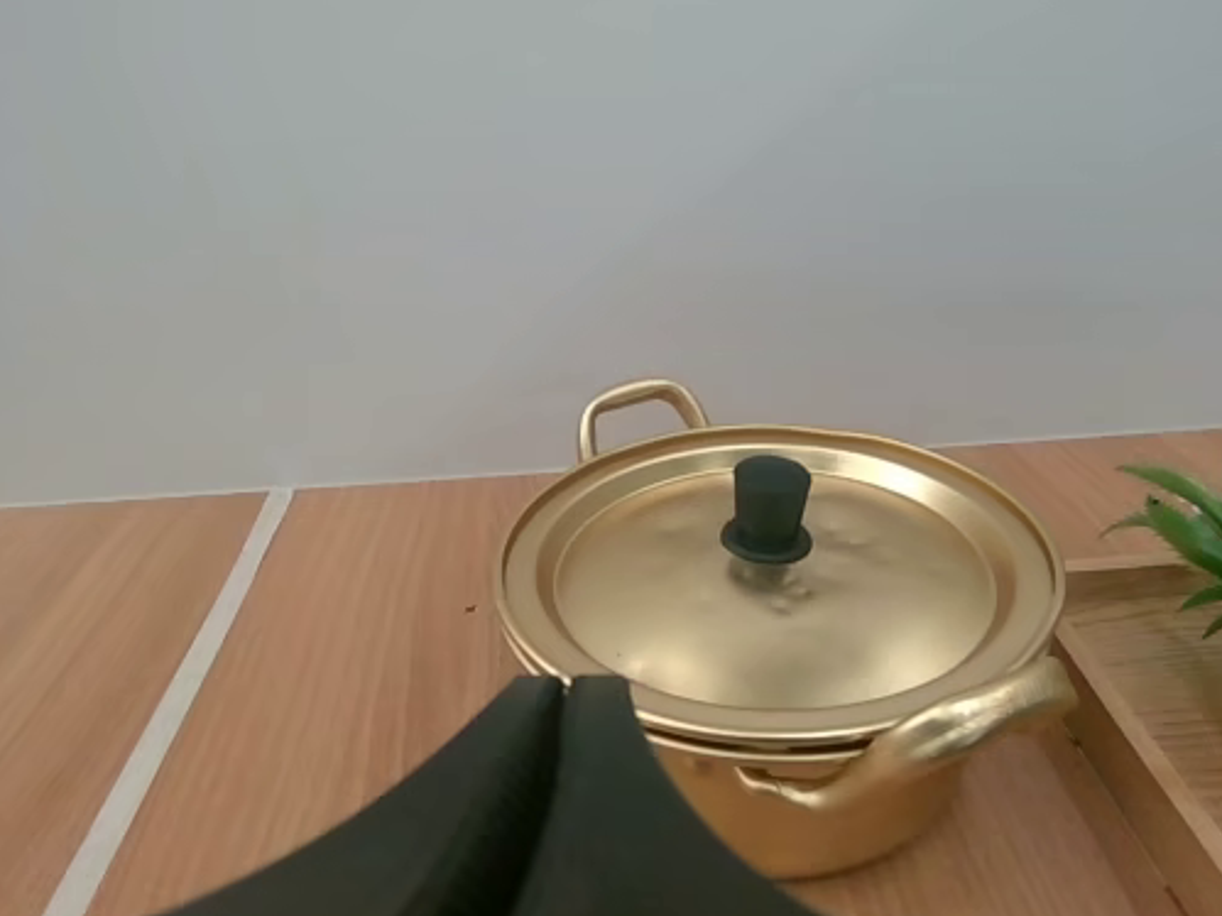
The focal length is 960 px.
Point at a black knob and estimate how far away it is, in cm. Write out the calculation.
Location: (765, 532)
Edge pixels: (766, 456), (766, 562)
Apparent size = 562 - 456 = 106 px
Real size ≈ 3.2 cm
Distance = focal length * real size / apparent size = 960 * 3.2 / 106 = 29.0 cm
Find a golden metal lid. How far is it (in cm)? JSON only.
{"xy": [924, 591], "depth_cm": 27.7}
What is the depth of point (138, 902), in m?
0.276
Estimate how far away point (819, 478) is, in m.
0.347
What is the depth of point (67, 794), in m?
0.315
